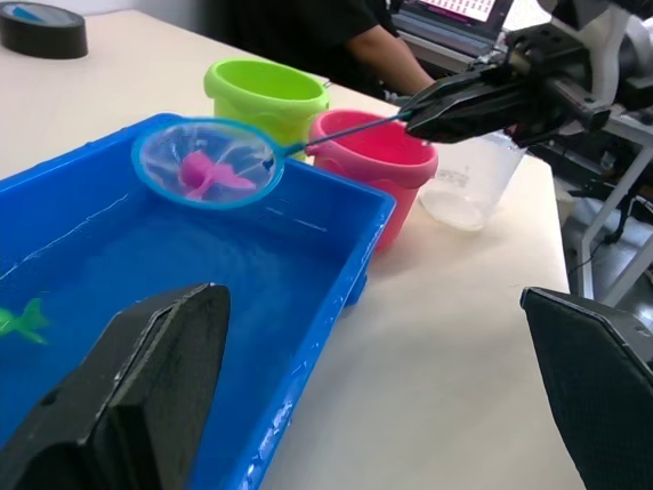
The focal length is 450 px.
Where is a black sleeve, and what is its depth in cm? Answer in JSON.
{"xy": [331, 22], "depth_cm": 91.4}
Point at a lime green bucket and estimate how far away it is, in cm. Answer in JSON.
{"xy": [240, 99], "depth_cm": 35.7}
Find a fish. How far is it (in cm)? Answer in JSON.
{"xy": [31, 320], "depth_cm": 23.4}
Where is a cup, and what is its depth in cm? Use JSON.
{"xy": [465, 191], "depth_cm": 45.3}
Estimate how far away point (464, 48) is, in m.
1.202
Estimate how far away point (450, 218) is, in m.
0.459
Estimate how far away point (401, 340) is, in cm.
30.3
